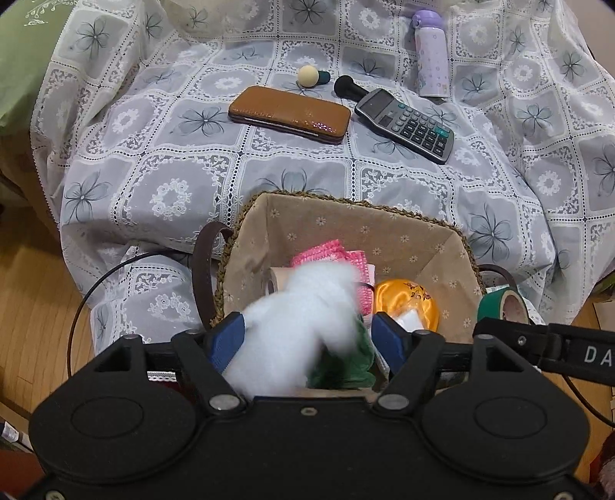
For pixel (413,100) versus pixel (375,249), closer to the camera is pixel (375,249).
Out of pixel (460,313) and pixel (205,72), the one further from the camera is pixel (205,72).
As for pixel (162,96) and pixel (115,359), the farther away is pixel (162,96).
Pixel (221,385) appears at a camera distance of 65 millimeters.
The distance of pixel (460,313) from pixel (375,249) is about 113 millimeters.
